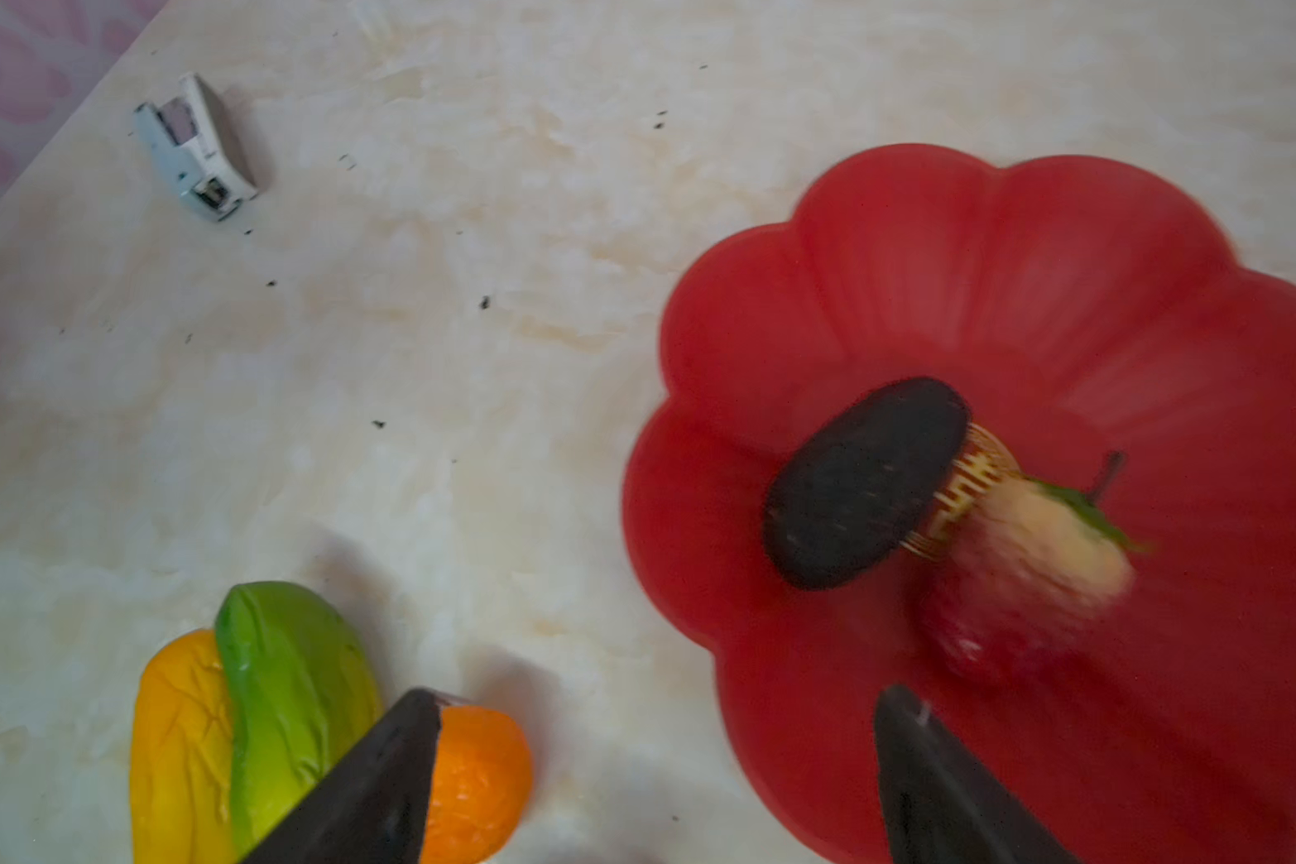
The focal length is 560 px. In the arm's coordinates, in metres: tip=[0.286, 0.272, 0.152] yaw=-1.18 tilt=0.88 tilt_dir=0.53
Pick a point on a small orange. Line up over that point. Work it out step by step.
Small orange: pixel (481, 787)
Spot straight below the gripper: (704, 681)
Offset right in the image ≈ -0.074 m
Offset up in the image ≈ -0.029 m
Image right, in the arm's axes = (cos(yaw), sin(yaw)) = (cos(-1.18), sin(-1.18)) = (0.381, -0.925)
Image up, in the arm's axes = (-sin(yaw), cos(yaw)) = (0.925, 0.381)
Move = offset right × image right + offset up × image up = -0.074 × (0.381, -0.925) + (-0.029) × (0.925, 0.381) = (-0.055, 0.057) m
Goal = tip + move = (0.286, 0.272) + (-0.055, 0.057) = (0.231, 0.329) m
Length of the move = √((-0.055)² + 0.057²) = 0.079 m
Already lined up (within 0.02 m)? 0.079 ≥ 0.02, so no
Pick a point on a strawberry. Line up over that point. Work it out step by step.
Strawberry: pixel (1038, 570)
Spot straight below the gripper: (704, 681)
Offset right in the image ≈ 0.110 m
Offset up in the image ≈ 0.031 m
Image right, in the arm's axes = (cos(yaw), sin(yaw)) = (cos(-1.18), sin(-1.18)) = (0.381, -0.925)
Image up, in the arm's axes = (-sin(yaw), cos(yaw)) = (0.925, 0.381)
Move = offset right × image right + offset up × image up = 0.110 × (0.381, -0.925) + 0.031 × (0.925, 0.381) = (0.071, -0.090) m
Goal = tip + move = (0.286, 0.272) + (0.071, -0.090) = (0.357, 0.182) m
Length of the move = √(0.071² + (-0.090)²) = 0.115 m
Already lined up (within 0.02 m)? 0.115 ≥ 0.02, so no
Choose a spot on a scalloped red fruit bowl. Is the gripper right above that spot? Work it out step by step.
Scalloped red fruit bowl: pixel (1247, 704)
Spot straight below the gripper: (704, 681)
Offset right in the image ≈ 0.169 m
Offset up in the image ≈ -0.006 m
Image right, in the arm's axes = (cos(yaw), sin(yaw)) = (cos(-1.18), sin(-1.18)) = (0.381, -0.925)
Image up, in the arm's axes = (-sin(yaw), cos(yaw)) = (0.925, 0.381)
Move = offset right × image right + offset up × image up = 0.169 × (0.381, -0.925) + (-0.006) × (0.925, 0.381) = (0.059, -0.159) m
Goal = tip + move = (0.286, 0.272) + (0.059, -0.159) = (0.345, 0.113) m
Length of the move = √(0.059² + (-0.159)²) = 0.170 m
Lined up (within 0.02 m)? 0.170 ≥ 0.02, so no
